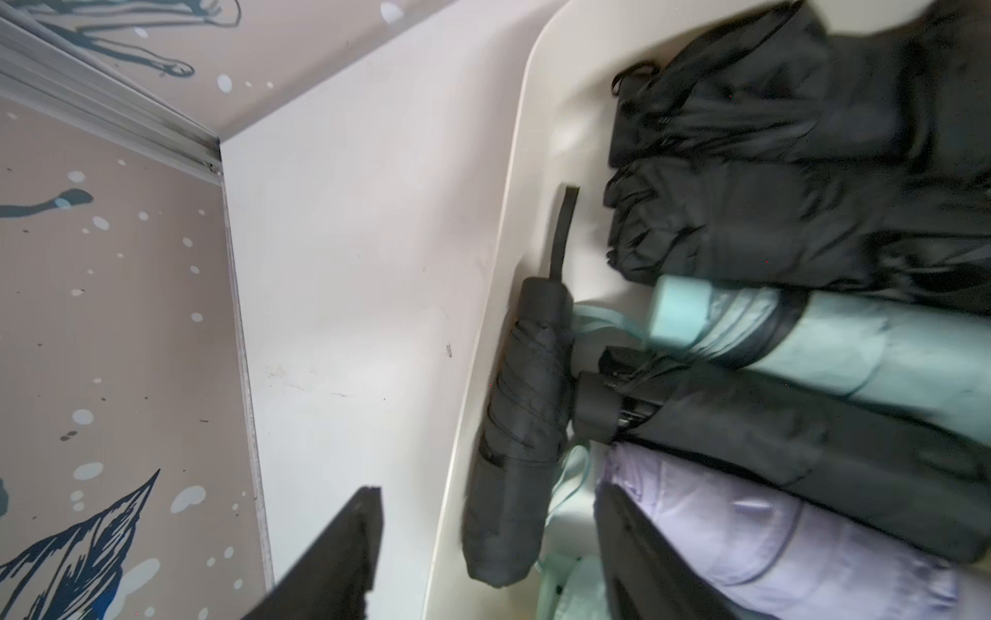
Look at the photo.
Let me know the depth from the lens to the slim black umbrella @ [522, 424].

18.2 centimetres

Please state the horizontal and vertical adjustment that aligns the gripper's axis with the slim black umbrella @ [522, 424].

1.7 centimetres right / 4.7 centimetres down

